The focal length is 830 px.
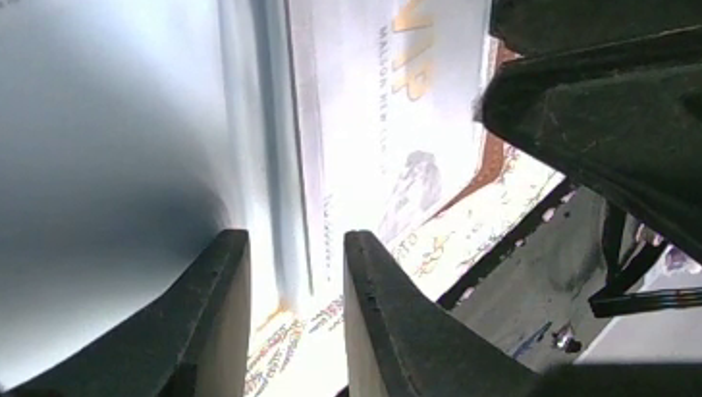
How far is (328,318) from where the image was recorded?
211mm

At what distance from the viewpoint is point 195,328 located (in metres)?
0.10

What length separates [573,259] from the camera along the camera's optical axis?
0.31 meters

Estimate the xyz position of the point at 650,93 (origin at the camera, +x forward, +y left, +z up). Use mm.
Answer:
(140, -50, 18)

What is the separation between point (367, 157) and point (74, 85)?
6.9 cm

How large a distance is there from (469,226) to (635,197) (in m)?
0.09

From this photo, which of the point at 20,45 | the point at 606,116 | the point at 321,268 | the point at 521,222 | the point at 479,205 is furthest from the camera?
the point at 521,222

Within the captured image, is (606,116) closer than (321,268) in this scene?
Yes

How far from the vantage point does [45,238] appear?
0.12 meters

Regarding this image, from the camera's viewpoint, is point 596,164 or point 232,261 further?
point 596,164

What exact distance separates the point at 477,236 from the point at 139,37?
0.16m

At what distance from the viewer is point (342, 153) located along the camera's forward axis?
158 millimetres

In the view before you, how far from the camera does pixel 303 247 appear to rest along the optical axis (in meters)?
0.17

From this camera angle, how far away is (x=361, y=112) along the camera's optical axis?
15.7 centimetres

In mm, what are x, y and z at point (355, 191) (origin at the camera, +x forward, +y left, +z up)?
(169, -1, 2)

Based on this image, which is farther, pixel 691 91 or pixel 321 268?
pixel 321 268

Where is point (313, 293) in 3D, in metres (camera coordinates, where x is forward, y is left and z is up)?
(0.179, 0.008, -0.020)

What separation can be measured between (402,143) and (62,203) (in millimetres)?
76

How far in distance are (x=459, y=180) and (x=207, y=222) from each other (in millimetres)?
76

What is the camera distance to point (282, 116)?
141mm

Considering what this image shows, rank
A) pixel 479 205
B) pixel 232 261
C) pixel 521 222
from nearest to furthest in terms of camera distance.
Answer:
pixel 232 261
pixel 479 205
pixel 521 222

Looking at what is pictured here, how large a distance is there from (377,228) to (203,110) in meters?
0.06

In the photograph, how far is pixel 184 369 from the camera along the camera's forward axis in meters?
0.08
